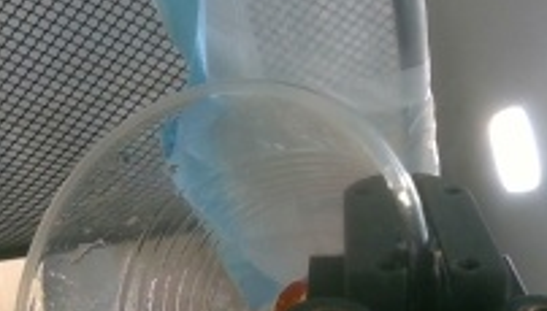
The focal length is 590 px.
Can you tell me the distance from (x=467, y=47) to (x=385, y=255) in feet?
9.530

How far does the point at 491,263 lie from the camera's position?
0.076 m

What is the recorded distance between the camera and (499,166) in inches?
108.38

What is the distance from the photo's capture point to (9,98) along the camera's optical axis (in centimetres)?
20.9

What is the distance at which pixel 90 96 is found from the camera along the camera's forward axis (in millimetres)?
210

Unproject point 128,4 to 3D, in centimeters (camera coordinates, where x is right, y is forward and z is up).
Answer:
(-4.6, 20.0, 4.9)

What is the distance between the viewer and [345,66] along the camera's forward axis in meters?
0.178

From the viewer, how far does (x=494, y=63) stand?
2714 millimetres

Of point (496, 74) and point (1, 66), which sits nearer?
point (1, 66)

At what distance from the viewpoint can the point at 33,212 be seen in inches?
9.65

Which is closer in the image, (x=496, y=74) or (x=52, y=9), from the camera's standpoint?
(x=52, y=9)

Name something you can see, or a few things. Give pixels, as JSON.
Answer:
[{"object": "cup wall", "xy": [139, 266]}]

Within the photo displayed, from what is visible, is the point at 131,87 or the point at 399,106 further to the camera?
the point at 131,87

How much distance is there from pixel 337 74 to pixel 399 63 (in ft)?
0.065

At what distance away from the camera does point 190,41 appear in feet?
0.528

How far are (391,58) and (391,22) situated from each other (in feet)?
0.034

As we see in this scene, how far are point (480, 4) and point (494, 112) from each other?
0.515 m

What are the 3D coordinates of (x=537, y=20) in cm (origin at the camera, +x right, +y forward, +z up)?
(120.1, 257.4, 61.6)
